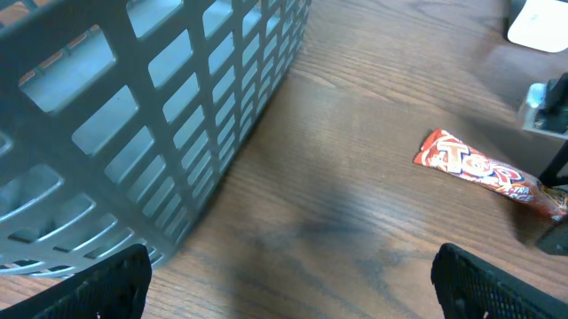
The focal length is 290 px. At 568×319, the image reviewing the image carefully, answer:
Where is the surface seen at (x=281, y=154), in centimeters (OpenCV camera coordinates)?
(-0.5, -0.6, 31.6)

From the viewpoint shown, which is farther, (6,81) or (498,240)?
(498,240)

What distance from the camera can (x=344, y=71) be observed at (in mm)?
394

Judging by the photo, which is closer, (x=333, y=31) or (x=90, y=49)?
(x=90, y=49)

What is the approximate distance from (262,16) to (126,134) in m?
0.124

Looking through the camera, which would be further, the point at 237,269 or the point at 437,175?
the point at 437,175

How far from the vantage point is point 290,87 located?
1.218 feet

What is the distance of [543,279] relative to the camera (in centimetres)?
26.0

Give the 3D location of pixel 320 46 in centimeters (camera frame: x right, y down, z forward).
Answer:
(5.0, -16.6, 42.0)

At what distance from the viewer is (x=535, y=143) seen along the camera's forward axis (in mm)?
345

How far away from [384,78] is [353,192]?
7.26 inches

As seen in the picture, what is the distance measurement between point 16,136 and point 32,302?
0.154 feet

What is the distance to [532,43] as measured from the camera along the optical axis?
442mm

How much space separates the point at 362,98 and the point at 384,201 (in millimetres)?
142

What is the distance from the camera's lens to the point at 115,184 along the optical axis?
0.424 ft

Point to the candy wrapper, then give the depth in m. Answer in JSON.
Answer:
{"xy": [480, 170], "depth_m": 0.297}

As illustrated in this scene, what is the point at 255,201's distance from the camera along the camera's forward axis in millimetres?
285

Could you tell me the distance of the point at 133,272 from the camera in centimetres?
8.8
